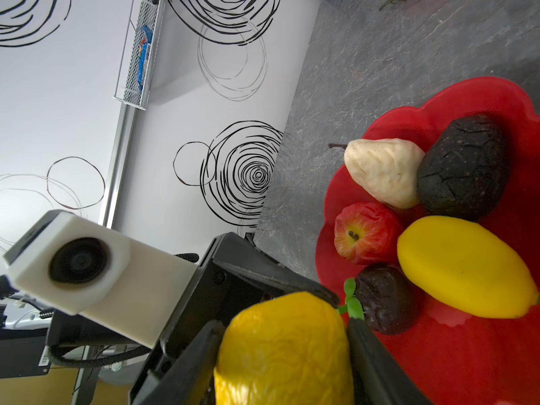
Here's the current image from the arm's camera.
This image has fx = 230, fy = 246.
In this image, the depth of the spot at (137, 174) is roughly 634 mm.
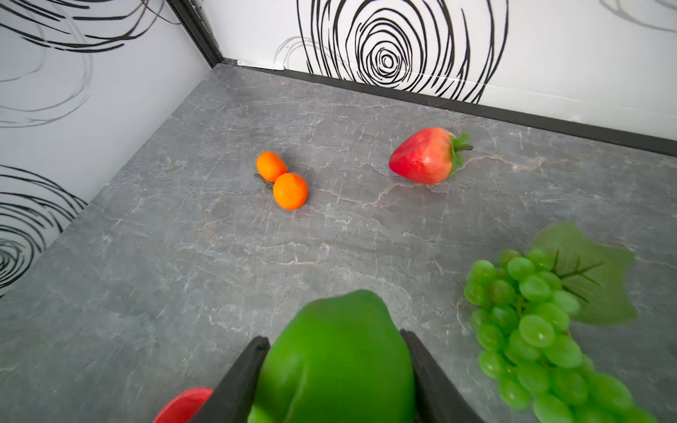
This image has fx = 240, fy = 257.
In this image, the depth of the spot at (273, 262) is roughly 290 mm.
